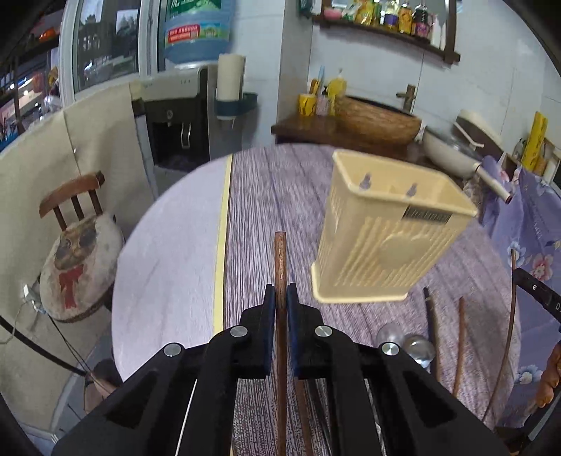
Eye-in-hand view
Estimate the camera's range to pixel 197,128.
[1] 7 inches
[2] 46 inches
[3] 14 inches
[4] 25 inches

4

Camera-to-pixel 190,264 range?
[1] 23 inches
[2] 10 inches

2

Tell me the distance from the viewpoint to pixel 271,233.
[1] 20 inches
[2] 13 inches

2

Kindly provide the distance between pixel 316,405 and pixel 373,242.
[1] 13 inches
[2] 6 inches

2

